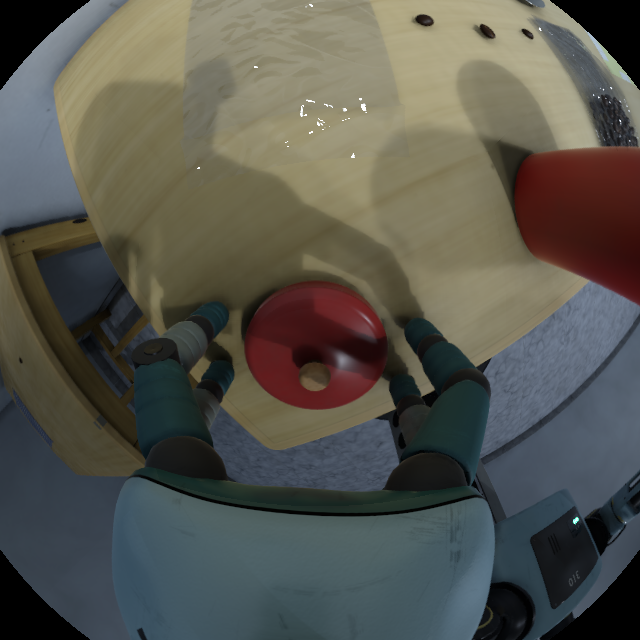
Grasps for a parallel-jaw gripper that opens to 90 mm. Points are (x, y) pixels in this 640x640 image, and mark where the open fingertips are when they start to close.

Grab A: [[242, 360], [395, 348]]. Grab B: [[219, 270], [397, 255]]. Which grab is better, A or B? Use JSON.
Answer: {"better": "A", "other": "misses"}

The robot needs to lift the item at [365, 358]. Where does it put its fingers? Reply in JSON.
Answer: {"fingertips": [[237, 343], [396, 351]]}

